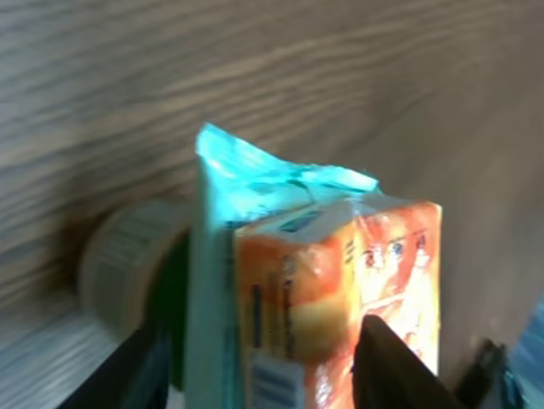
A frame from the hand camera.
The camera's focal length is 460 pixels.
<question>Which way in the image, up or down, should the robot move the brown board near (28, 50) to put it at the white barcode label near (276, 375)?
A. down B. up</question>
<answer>A.</answer>
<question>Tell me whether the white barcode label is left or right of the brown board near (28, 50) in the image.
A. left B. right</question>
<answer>B.</answer>
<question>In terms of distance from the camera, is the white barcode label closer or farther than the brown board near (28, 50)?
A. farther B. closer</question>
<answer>B.</answer>
